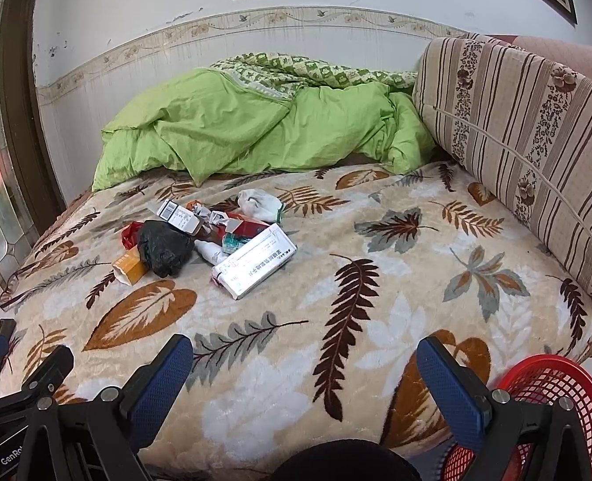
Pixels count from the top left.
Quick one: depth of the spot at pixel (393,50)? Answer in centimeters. 88.3 centimeters
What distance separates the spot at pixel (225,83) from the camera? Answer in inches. 28.1 inches
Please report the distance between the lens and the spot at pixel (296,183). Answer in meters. 0.658 meters
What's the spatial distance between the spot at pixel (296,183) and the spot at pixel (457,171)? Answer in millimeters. 498 millimeters
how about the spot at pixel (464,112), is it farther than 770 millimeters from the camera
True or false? false
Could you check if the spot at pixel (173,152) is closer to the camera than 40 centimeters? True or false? false
